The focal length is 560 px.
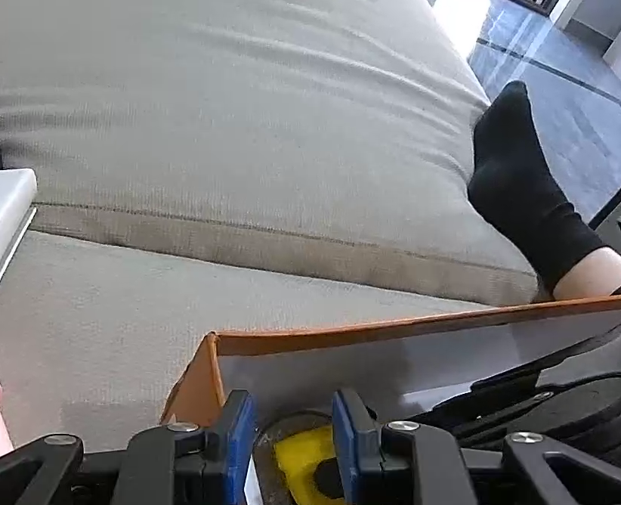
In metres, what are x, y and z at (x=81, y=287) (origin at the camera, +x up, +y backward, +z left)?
(-0.020, -0.307, 0.134)

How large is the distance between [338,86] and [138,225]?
25.9cm

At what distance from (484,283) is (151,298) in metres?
0.267

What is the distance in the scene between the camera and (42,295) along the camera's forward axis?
296 mm

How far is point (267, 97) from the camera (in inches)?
18.56

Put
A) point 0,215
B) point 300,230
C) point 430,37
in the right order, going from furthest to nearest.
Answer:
point 430,37 > point 300,230 > point 0,215

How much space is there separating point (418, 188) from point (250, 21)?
0.254 meters

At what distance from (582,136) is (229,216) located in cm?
169.3

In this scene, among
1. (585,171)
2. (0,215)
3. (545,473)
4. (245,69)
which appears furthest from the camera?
(585,171)

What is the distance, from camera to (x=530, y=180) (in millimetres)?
518

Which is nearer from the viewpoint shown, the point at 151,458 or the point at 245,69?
the point at 151,458

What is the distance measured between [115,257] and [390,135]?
0.918ft

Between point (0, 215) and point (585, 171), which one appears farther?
point (585, 171)

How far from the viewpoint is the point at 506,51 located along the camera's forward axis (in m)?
1.933

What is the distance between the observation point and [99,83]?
418mm

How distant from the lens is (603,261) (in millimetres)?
438

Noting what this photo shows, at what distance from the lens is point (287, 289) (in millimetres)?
363

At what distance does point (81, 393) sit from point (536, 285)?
1.239ft

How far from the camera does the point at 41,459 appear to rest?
0.081m

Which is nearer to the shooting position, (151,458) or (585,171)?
(151,458)

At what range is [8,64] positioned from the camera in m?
0.404

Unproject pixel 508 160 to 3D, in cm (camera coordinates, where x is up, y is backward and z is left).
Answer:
(9.4, -54.2, -20.1)

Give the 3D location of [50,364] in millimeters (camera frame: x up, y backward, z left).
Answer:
(-59, -270, 137)
